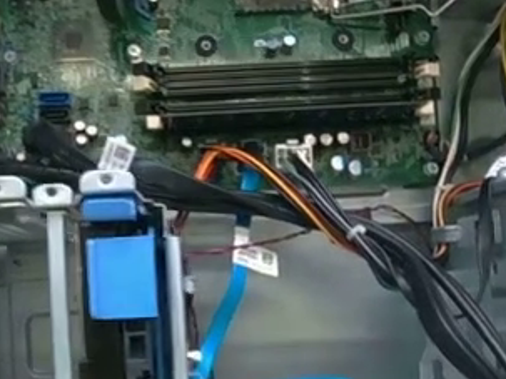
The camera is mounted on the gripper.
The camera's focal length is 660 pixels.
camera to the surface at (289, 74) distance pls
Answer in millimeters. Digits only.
368
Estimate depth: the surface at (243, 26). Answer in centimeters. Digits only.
37.6
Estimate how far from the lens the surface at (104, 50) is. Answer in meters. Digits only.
0.367
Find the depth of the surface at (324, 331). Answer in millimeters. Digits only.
377
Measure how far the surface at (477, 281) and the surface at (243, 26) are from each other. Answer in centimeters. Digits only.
18.2
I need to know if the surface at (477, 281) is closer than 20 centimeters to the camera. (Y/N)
N
